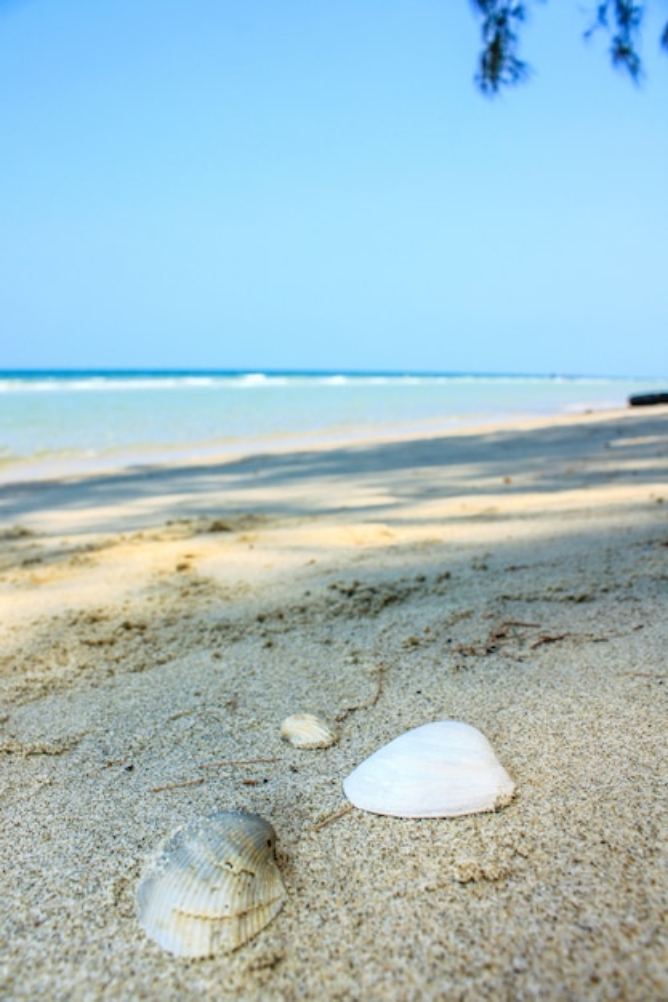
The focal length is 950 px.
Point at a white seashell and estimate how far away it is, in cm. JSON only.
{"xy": [431, 775], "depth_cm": 32.2}
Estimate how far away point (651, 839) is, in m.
0.29
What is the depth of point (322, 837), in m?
0.30
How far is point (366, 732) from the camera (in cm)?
36.9
